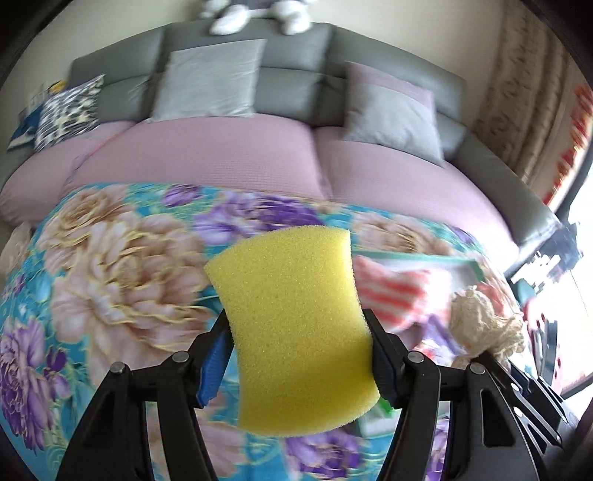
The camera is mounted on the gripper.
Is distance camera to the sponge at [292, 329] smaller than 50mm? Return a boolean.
false
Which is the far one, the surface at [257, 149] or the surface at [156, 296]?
the surface at [257, 149]
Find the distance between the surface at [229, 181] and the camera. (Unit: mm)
about 415mm
